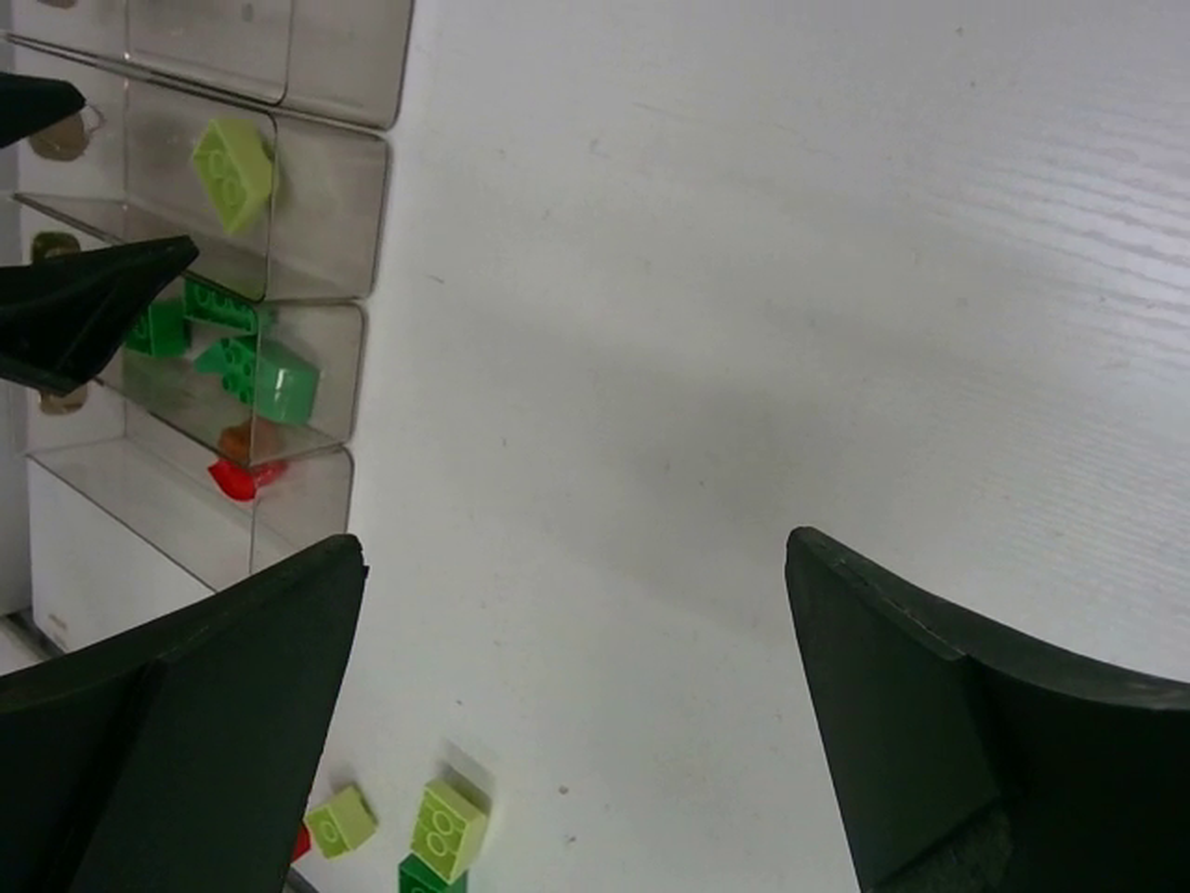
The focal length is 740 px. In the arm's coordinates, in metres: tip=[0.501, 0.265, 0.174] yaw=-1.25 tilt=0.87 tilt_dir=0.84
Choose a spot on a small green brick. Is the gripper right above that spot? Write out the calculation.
Small green brick: at (341, 823)
Spot straight below the gripper: (781, 453)
Offset right in the picture ≈ -0.252 m
Offset up in the picture ≈ -0.232 m
Picture right, in the arm's axes = (cos(yaw), sin(yaw)) = (cos(-1.25), sin(-1.25)) = (0.315, -0.949)
Picture up, in the arm's axes = (-sin(yaw), cos(yaw)) = (0.949, 0.315)
Move = offset right · picture right + offset up · picture up = -0.252 · (0.315, -0.949) + (-0.232) · (0.949, 0.315) = (-0.300, 0.166) m
Target = tip + move = (0.501, 0.265) + (-0.300, 0.166) = (0.201, 0.431) m
Length of the move = √((-0.300)² + 0.166²) = 0.343 m
Lined up (within 0.02 m)? 0.343 ≥ 0.02, so no
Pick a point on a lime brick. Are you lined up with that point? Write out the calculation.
Lime brick: at (229, 159)
Spot straight below the gripper: (781, 453)
Offset right in the picture ≈ -0.264 m
Offset up in the picture ≈ 0.133 m
Picture right, in the arm's axes = (cos(yaw), sin(yaw)) = (cos(-1.25), sin(-1.25)) = (0.315, -0.949)
Picture up, in the arm's axes = (-sin(yaw), cos(yaw)) = (0.949, 0.315)
Move = offset right · picture right + offset up · picture up = -0.264 · (0.315, -0.949) + 0.133 · (0.949, 0.315) = (0.043, 0.292) m
Target = tip + move = (0.501, 0.265) + (0.043, 0.292) = (0.544, 0.557) m
Length of the move = √(0.043² + 0.292²) = 0.295 m
Lined up (within 0.02 m)? 0.295 ≥ 0.02, so no
